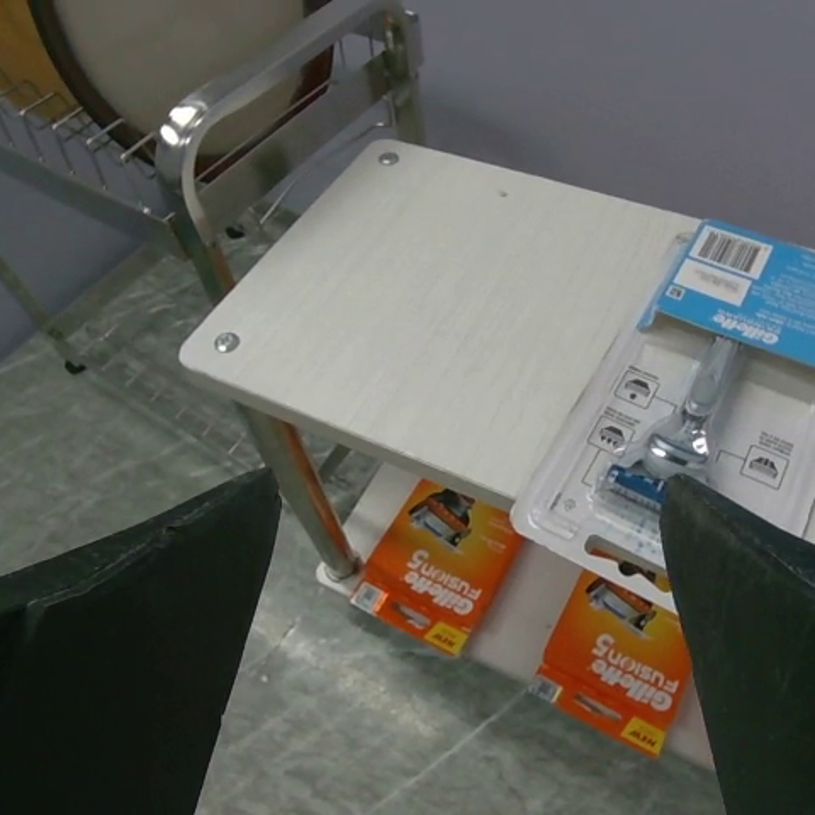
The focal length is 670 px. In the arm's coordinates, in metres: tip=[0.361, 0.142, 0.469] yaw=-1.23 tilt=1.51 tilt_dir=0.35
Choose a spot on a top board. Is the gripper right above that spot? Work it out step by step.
Top board: pixel (442, 325)
Spot straight below the gripper: (502, 778)
Offset right in the picture ≈ -0.023 m
Offset up in the picture ≈ 0.151 m
Picture right, in the arm's axes = (cos(yaw), sin(yaw)) = (cos(-1.23), sin(-1.23)) = (0.334, -0.942)
Picture up, in the arm's axes = (-sin(yaw), cos(yaw)) = (0.942, 0.334)
Move = offset right * picture right + offset up * picture up = -0.023 * (0.334, -0.942) + 0.151 * (0.942, 0.334) = (0.135, 0.072) m
Target = tip + move = (0.361, 0.142) + (0.135, 0.072) = (0.496, 0.214) m
Length of the move = sqrt(0.135^2 + 0.072^2) = 0.153 m
Lined up (within 0.02 m)? 0.153 >= 0.02, so no
